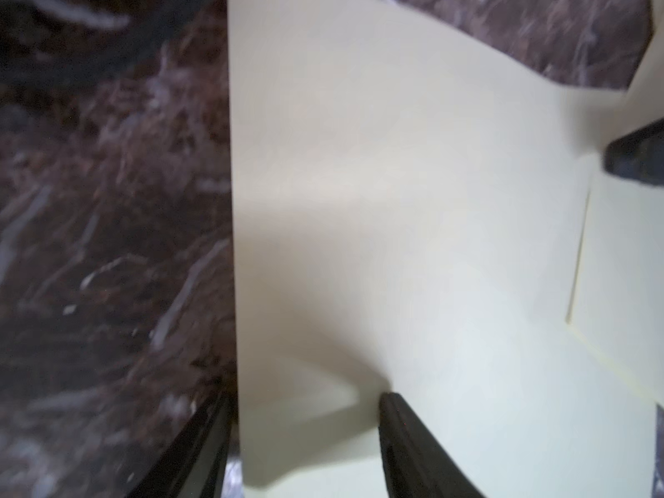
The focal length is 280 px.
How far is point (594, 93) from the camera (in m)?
0.126
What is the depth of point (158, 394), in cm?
9.3
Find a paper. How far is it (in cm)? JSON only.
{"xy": [416, 160], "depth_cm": 9.8}
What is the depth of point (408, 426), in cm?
7.6
